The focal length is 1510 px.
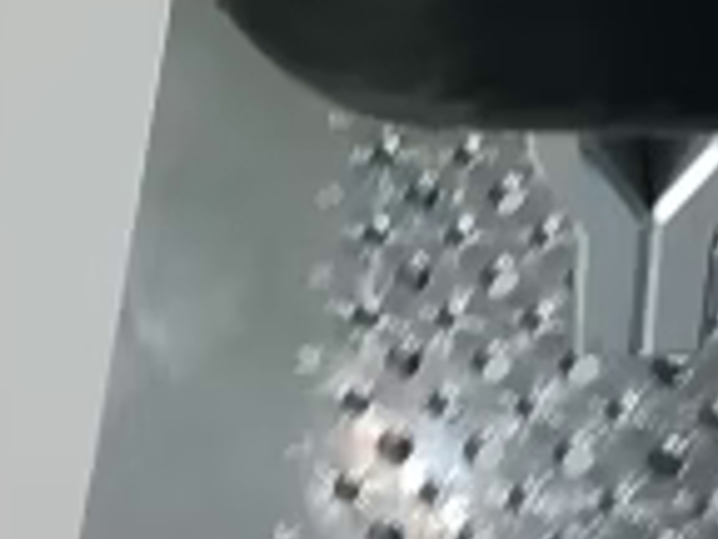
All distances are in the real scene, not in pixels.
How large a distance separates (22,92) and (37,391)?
3.15 inches

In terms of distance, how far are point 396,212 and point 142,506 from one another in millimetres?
87

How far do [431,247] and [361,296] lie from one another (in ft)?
0.064

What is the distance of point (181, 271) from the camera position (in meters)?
0.365

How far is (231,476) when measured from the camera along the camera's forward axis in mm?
346

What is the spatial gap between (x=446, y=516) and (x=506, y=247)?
61 mm

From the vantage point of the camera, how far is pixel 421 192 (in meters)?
0.352

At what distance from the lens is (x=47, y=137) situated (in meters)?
0.394

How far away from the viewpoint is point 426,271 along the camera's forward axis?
1.134 ft

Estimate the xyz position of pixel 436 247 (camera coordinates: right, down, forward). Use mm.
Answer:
(18, -5, 346)

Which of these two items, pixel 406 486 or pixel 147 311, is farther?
pixel 147 311

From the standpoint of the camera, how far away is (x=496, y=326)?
0.336 m

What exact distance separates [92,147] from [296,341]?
0.080 metres

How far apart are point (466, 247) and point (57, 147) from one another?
0.114m

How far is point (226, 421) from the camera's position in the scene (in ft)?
1.147

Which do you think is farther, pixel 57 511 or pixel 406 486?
pixel 57 511

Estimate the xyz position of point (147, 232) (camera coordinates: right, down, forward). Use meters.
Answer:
(-0.050, -0.009, 0.370)

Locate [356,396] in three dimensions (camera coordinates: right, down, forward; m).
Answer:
(0.000, 0.028, 0.342)

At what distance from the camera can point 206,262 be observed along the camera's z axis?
14.30 inches

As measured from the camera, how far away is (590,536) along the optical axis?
315 mm
